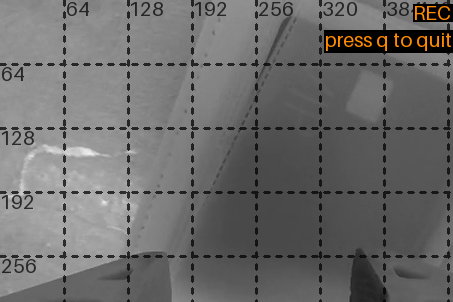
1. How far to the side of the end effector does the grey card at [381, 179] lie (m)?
Right: 0.029 metres.
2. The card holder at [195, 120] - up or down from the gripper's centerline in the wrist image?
Up.
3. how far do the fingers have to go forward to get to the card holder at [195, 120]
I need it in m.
0.038 metres.
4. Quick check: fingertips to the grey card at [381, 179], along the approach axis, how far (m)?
0.027 metres.
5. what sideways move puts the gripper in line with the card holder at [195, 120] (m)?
Left: 0.018 metres.
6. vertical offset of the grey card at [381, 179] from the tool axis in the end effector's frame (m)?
Up: 0.004 metres.
